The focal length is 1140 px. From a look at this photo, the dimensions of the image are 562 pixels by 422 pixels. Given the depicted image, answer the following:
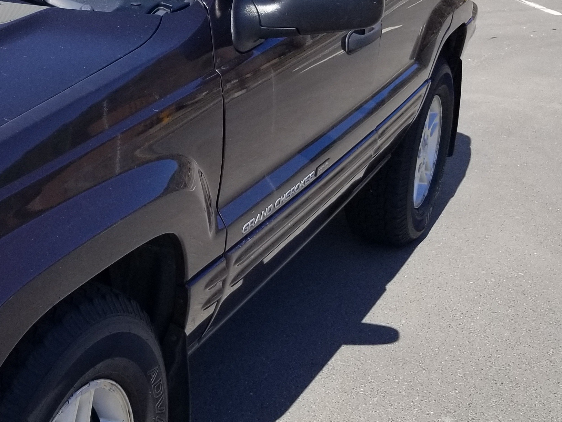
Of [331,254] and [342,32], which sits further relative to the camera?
[331,254]

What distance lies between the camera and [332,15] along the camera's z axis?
284 cm

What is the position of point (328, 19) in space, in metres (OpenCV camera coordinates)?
(0.11, -0.48, 2.85)

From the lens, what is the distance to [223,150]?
286cm

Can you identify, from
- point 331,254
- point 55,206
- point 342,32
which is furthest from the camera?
point 331,254

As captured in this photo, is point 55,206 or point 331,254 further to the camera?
point 331,254

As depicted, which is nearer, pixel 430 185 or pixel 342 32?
pixel 342 32

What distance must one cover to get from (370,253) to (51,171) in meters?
3.37

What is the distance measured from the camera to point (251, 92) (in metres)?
2.96

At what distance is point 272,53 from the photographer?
306cm

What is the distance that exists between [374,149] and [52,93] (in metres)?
2.25

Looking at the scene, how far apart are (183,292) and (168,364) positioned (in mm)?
202

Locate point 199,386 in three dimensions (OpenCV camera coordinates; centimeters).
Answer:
(-28, 60, 392)

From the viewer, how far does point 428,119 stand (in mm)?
5359

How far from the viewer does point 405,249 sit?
215 inches

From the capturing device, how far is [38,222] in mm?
2065

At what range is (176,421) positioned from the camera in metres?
2.88

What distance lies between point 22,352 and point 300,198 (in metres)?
1.54

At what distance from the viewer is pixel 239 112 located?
291 cm

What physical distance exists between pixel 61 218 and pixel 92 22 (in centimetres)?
66

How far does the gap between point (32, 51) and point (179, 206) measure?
488mm

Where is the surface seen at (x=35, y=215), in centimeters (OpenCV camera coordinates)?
(-45, 1, 206)

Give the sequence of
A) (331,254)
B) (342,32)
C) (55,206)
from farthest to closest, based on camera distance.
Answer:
(331,254)
(342,32)
(55,206)
